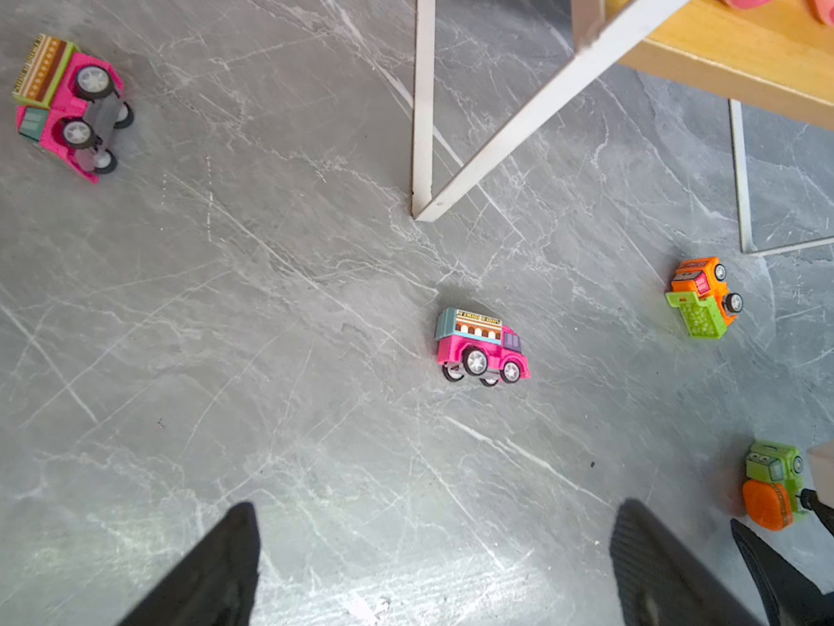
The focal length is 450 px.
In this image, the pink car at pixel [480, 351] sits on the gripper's right.
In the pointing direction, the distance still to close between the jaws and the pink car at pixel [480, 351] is 131 mm.
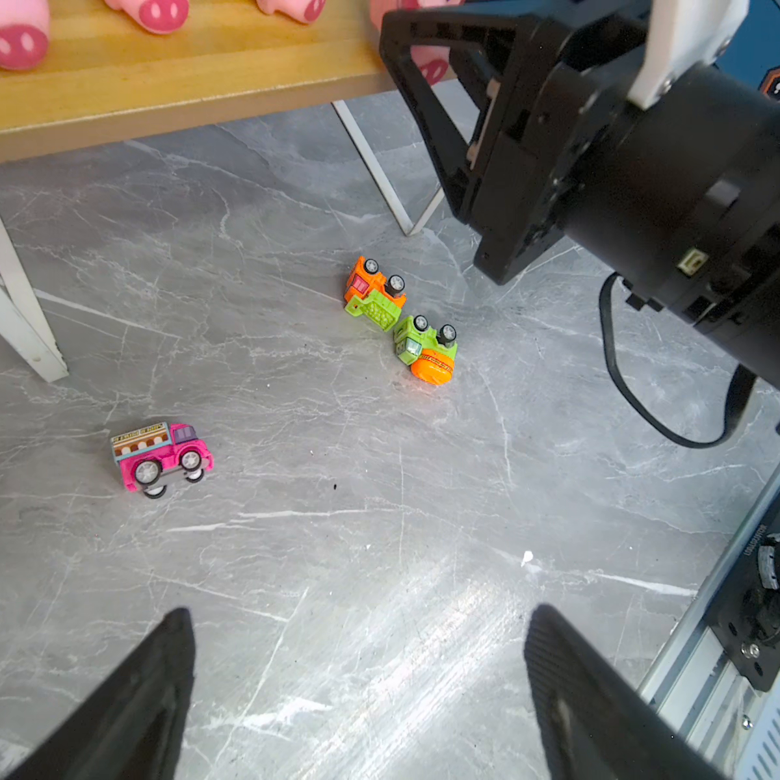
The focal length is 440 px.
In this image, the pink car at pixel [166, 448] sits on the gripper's left.
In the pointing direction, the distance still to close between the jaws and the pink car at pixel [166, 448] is 145 mm.
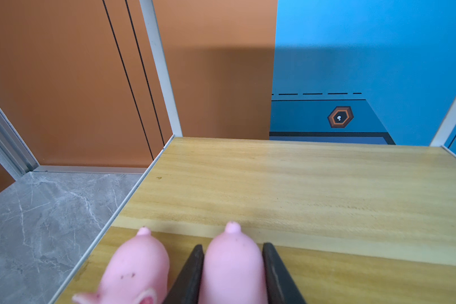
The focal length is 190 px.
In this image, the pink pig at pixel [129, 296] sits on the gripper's left.
